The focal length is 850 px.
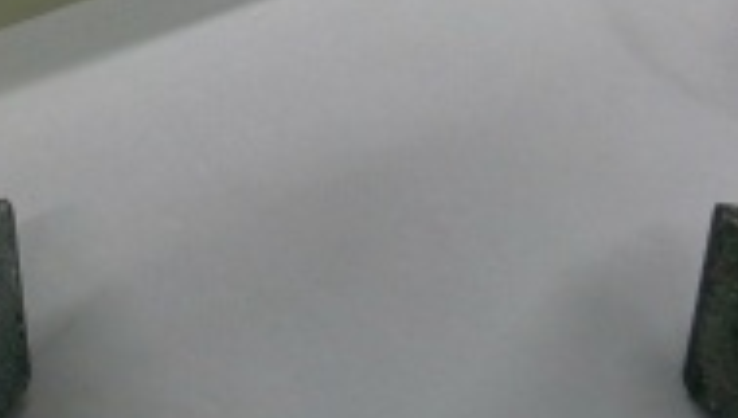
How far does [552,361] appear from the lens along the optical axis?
10.5cm

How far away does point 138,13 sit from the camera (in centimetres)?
12.5

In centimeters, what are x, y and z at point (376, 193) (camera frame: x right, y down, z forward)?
(0.1, -0.2, 11.4)

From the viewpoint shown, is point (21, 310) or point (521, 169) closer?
point (21, 310)

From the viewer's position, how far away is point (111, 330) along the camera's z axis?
0.10 m

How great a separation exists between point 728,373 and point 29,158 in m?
0.09

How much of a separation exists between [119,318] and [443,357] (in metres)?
0.04

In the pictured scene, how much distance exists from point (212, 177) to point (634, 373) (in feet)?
0.19

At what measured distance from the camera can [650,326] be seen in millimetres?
108

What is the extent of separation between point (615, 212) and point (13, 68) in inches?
3.39

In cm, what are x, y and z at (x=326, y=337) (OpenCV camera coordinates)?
(-0.6, 1.6, 10.4)

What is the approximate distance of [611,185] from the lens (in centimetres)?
11.8

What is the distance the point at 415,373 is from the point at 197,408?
2.6 cm

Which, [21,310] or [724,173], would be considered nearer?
[21,310]

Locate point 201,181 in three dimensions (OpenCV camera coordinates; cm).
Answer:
(-2.3, -0.4, 11.2)

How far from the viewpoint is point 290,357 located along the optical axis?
0.10m

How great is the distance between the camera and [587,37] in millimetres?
130

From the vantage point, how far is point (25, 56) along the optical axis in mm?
119

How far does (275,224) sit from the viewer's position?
0.11 m

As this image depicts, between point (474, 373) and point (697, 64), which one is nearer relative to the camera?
point (474, 373)

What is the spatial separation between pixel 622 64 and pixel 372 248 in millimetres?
48
